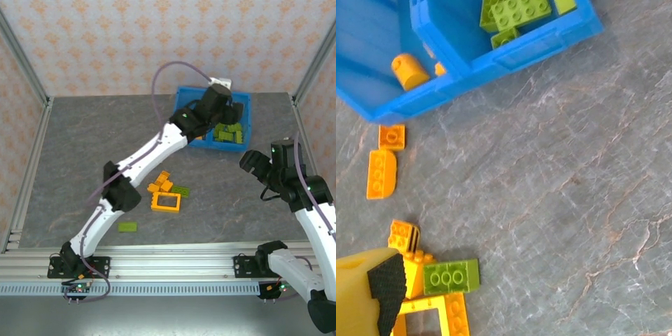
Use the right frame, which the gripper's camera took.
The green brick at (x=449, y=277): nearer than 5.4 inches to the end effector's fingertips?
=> No
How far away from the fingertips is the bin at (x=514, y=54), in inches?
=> 10.7 inches
